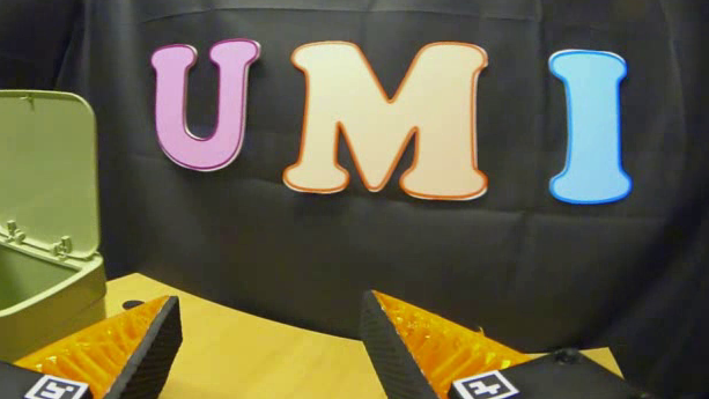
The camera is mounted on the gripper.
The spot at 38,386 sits 5.6 centimetres from the camera.
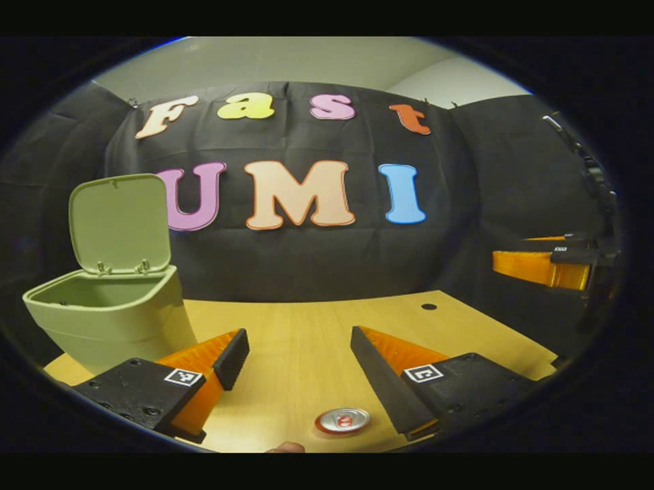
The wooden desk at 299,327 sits 57.6 centimetres from the camera.
